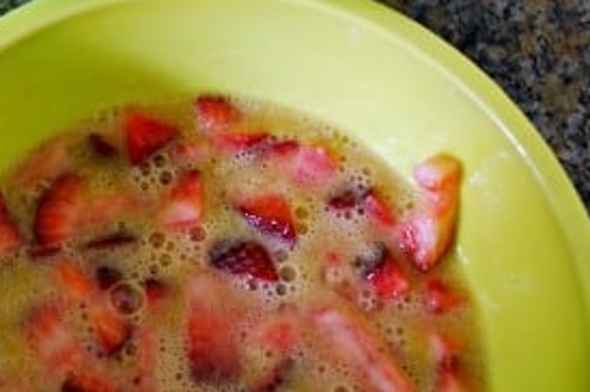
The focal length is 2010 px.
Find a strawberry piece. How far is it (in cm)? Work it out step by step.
Pixel: (433, 212)
Edges: (420, 270), (444, 154)
Apparent size = √((444 − 420)² + (270 − 154)²) = 118 px
Actual size ≈ 3.5 cm
Distance from the camera = focal length × actual size / apparent size = 2010 × 3.5 / 118 = 59.6 cm
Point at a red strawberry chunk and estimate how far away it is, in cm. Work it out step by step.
Pixel: (209, 332)
Edges: (201, 272), (218, 380)
Apparent size = √((218 − 201)² + (380 − 272)²) = 109 px
Actual size ≈ 3.2 cm
Distance from the camera = focal length × actual size / apparent size = 2010 × 3.2 / 109 = 59.0 cm
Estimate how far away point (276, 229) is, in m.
0.60
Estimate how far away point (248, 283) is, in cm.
59.6
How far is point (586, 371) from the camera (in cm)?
55.0
